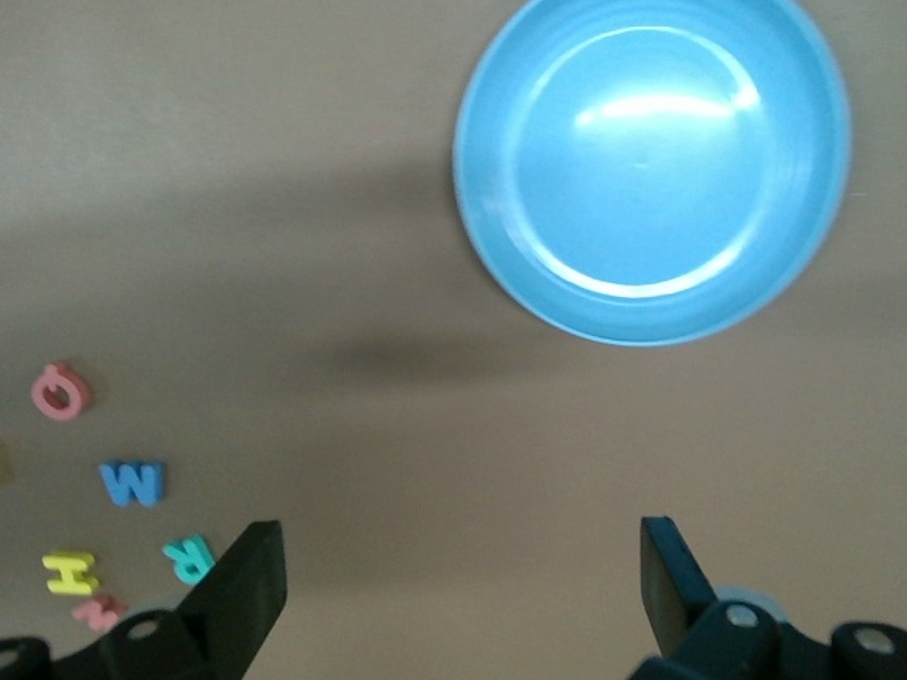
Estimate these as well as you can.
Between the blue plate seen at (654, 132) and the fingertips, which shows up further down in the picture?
The fingertips

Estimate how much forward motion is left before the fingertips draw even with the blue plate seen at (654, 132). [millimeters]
177 millimeters

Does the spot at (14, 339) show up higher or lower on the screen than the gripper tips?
Higher

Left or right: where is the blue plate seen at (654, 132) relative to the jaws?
Right

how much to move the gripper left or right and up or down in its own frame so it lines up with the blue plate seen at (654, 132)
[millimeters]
Right: 94 millimeters, up: 135 millimeters

